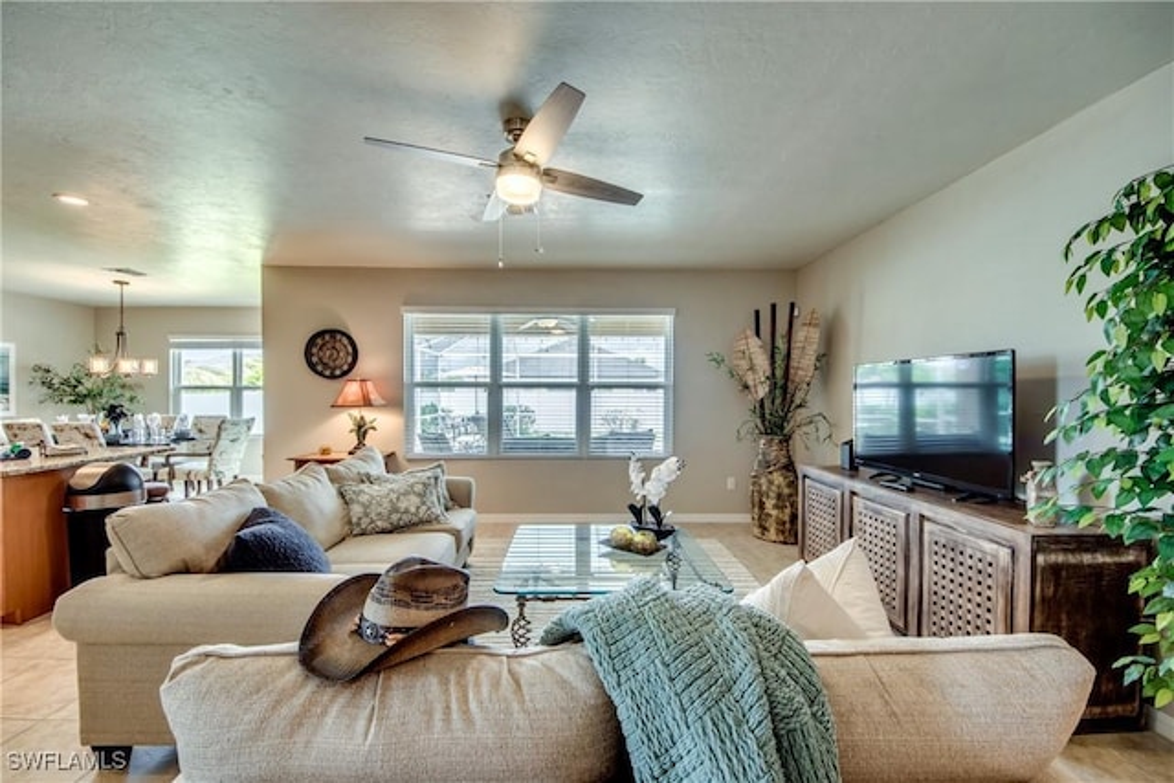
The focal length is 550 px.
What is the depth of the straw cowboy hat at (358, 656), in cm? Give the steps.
Edges: (307, 671), (498, 606)
Physical size ≈ 32.2 cm
Apparent size = √((498 - 307)² + (671 - 606)²) = 202 px
Distance from the camera = focal length × physical size / apparent size = 550 × 32.2 / 202 = 87.7 cm
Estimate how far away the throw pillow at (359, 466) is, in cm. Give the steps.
Edges: (326, 472), (383, 458)
Physical size ≈ 37.4 cm
Apparent size = √((383 - 326)² + (472 - 458)²) = 59 px
Distance from the camera = focal length × physical size / apparent size = 550 × 37.4 / 59 = 348.6 cm
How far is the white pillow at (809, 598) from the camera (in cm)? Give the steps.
Edges: (795, 562), (861, 639)
Physical size ≈ 19.8 cm
Apparent size = √((861 - 795)² + (639 - 562)²) = 101 px
Distance from the camera = focal length × physical size / apparent size = 550 × 19.8 / 101 = 107.8 cm
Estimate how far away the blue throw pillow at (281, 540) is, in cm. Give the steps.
Edges: (221, 560), (329, 561)
Physical size ≈ 38.6 cm
Apparent size = √((329 - 221)² + (561 - 560)²) = 108 px
Distance from the camera = focal length × physical size / apparent size = 550 × 38.6 / 108 = 196.6 cm
